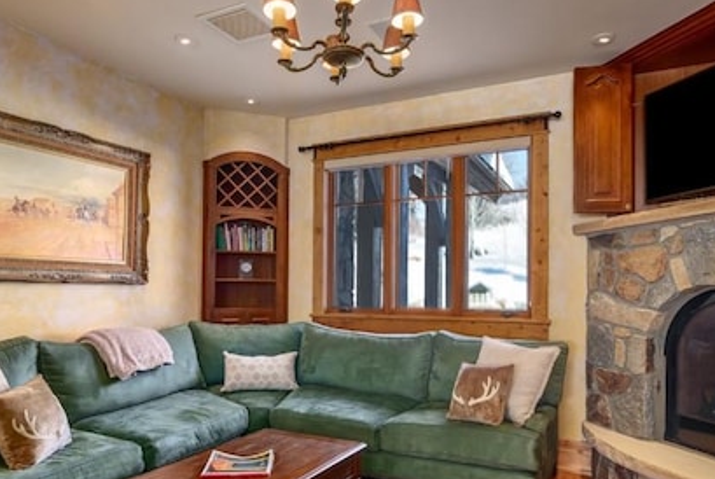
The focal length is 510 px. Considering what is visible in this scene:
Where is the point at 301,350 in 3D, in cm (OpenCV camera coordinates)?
(-43, 88, 400)

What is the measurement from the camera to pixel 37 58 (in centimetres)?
347

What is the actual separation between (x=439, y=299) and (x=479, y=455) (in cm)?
160

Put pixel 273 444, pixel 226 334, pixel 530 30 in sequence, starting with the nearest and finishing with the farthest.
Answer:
pixel 273 444, pixel 530 30, pixel 226 334

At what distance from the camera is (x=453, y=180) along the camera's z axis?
160 inches

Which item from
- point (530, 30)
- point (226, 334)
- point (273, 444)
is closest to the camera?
point (273, 444)

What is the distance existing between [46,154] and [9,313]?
1.04 metres

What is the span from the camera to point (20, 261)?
330 cm

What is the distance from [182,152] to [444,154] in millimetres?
2225

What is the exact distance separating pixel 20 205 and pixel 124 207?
29.7 inches

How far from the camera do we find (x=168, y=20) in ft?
10.4

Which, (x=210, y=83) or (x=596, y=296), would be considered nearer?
(x=596, y=296)

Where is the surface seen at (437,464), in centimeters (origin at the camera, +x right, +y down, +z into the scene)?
(46, 126, 276)

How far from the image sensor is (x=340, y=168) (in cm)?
460

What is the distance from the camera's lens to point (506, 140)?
384 cm

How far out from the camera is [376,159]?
4381mm

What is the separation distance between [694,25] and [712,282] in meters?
1.44

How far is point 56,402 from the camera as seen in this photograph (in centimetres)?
259

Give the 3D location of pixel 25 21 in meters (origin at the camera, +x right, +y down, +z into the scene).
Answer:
(-1.96, -1.28, 3.28)

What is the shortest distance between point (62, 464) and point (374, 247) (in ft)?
9.10

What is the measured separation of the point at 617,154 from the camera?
3341 millimetres

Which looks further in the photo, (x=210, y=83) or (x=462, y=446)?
(x=210, y=83)

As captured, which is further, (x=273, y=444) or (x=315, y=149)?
(x=315, y=149)
